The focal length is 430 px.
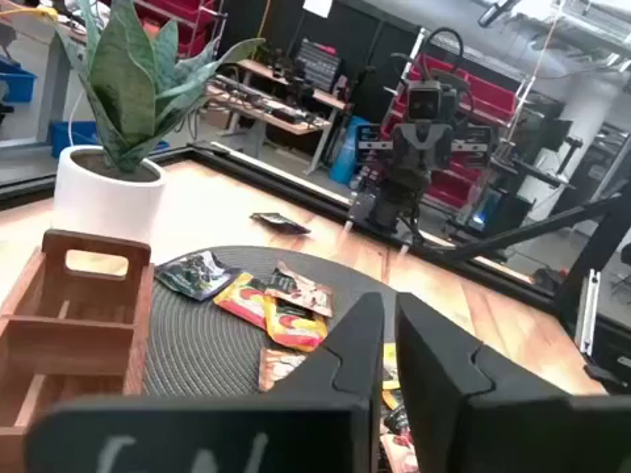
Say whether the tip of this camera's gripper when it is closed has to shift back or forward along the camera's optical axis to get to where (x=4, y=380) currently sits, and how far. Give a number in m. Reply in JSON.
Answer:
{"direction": "forward", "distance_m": 0.141}

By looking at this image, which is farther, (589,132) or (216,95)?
(589,132)

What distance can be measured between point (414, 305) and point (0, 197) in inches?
18.21

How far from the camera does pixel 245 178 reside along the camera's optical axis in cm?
78.2

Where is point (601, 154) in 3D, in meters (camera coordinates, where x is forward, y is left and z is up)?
(4.001, -2.853, 0.822)

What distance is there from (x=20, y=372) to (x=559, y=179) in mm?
4302

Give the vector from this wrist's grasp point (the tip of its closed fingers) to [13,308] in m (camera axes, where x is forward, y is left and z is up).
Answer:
(0.149, 0.192, -0.021)

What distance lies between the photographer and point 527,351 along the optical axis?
56.5cm

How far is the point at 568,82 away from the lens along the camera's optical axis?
4041mm

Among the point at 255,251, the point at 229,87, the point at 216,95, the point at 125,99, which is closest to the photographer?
the point at 125,99

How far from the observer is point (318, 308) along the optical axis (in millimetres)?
451

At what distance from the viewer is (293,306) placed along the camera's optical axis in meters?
0.444

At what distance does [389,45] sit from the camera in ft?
13.847

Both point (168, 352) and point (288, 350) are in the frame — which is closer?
point (168, 352)

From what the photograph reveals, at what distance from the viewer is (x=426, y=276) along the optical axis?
683 millimetres

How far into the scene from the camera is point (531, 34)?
4.113 metres

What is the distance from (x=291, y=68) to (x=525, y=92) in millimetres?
2339

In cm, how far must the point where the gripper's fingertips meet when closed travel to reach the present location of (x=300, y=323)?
32.0

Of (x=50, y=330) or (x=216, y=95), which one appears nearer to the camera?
(x=50, y=330)

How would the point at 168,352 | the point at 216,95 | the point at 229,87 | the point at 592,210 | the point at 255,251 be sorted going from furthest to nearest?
the point at 229,87 > the point at 216,95 > the point at 592,210 > the point at 255,251 > the point at 168,352

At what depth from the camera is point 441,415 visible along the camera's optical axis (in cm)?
6.8

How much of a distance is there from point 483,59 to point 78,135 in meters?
3.679

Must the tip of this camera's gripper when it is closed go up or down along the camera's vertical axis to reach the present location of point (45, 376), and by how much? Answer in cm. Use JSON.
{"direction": "down", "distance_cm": 6.5}

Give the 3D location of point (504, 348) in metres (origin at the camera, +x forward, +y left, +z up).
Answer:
(0.542, -0.250, -0.149)

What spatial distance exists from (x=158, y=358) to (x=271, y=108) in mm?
1861

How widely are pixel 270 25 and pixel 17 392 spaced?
4696 mm

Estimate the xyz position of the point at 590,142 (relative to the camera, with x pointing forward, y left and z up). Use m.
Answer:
(4.013, -2.749, 0.941)
